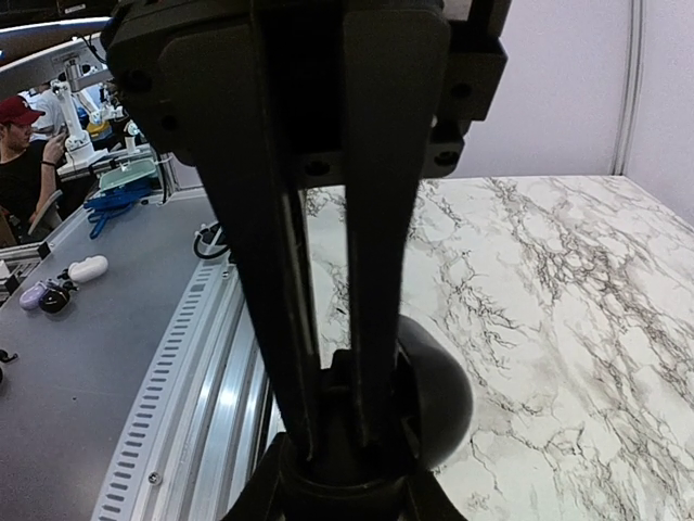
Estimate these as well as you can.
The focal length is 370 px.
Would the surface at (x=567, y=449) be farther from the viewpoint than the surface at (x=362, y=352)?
yep
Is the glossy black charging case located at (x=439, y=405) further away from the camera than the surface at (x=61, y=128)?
nope
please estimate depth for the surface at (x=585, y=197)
Somewhere near 577 mm.
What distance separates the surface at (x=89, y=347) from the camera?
370 mm or so.
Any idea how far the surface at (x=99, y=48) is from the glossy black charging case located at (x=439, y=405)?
Straight line: 944 mm.
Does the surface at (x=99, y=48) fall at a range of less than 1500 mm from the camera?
yep
